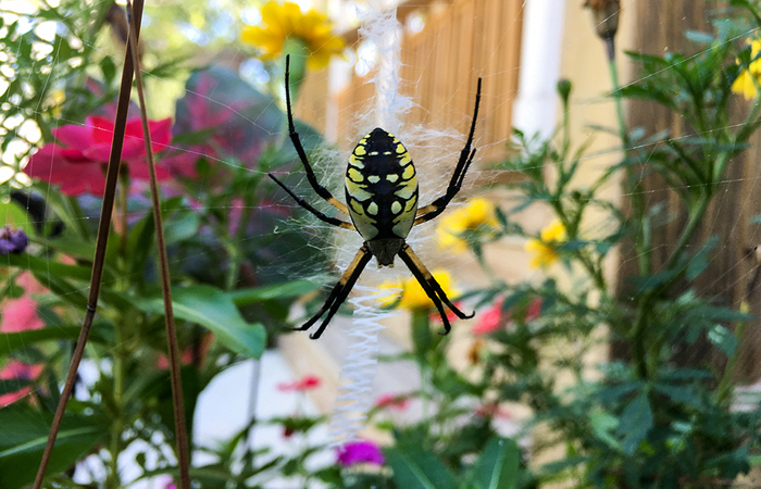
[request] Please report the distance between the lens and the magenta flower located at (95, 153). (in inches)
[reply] 10.2
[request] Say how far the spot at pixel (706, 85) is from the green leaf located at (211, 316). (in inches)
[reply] 9.7
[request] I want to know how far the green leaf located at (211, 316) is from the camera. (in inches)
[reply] 10.3
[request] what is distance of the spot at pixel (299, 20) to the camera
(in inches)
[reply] 15.4
